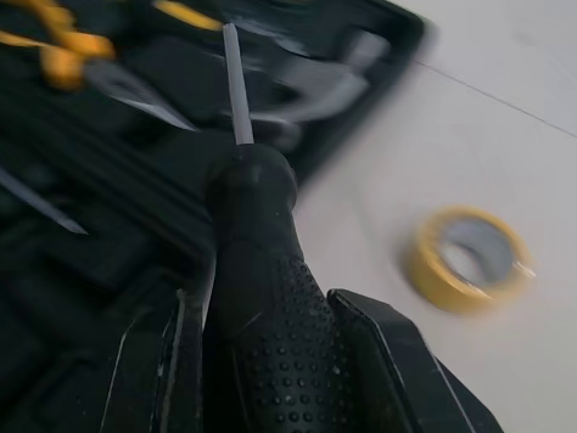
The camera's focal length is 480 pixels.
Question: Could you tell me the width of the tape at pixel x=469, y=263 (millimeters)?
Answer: 48 mm

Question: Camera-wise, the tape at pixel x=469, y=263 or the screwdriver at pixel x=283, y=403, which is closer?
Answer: the screwdriver

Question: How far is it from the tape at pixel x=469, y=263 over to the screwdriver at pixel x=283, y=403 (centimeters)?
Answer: 19 cm

